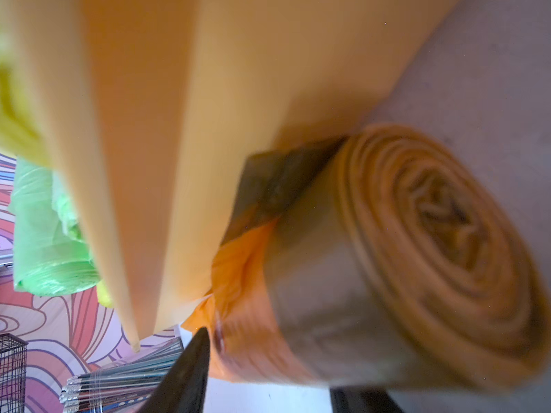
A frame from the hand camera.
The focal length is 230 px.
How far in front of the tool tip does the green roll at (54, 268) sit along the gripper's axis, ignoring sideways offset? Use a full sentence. Along where the gripper points, the separation between its tips and the green roll at (54, 268) is 4.8 centimetres.
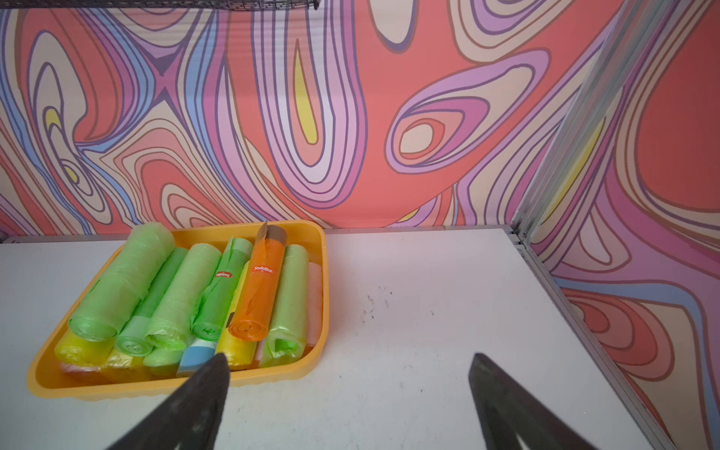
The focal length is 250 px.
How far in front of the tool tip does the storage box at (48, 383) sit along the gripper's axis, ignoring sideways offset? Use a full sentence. Along where the gripper points, the separation between its tips and the storage box at (48, 383) is 12.2 centimetres.
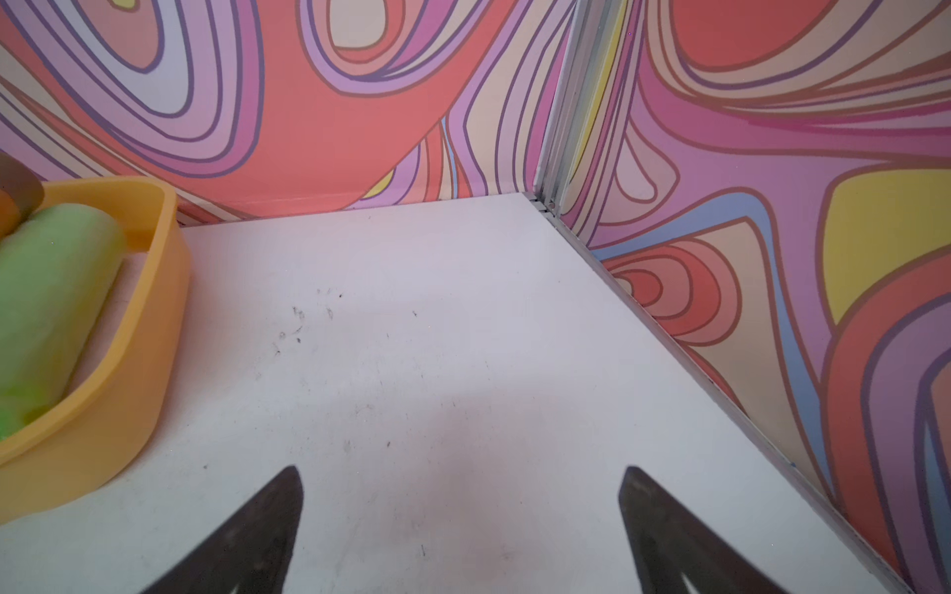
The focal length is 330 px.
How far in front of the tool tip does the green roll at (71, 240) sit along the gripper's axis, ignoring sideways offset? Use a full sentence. Along where the gripper points, the separation between its tips and the green roll at (71, 240) is 12.8 centimetres.
